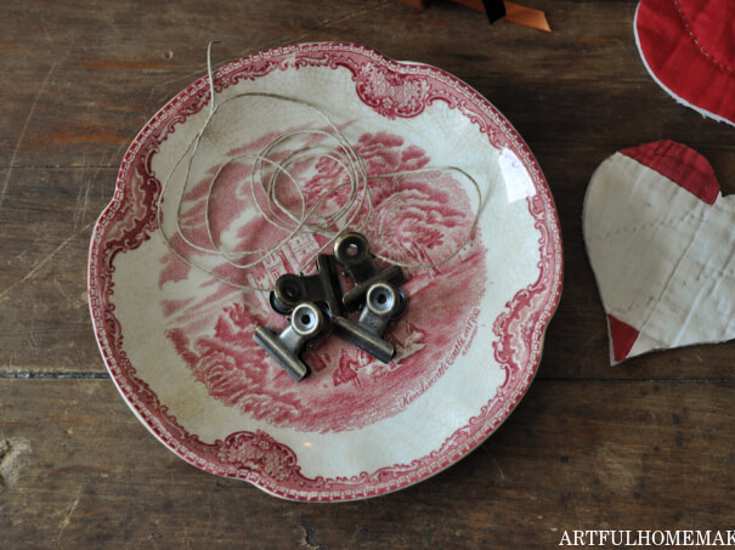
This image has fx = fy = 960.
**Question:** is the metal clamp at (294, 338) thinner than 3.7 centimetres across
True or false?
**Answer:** true

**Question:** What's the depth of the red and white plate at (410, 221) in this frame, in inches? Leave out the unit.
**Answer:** 13.1

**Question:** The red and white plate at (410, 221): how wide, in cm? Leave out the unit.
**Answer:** 15.7

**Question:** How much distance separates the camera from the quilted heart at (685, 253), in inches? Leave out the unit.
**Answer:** 13.3

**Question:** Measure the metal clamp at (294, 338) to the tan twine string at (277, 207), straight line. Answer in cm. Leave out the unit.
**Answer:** 4.9

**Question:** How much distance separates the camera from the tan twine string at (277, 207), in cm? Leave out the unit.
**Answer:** 33.4

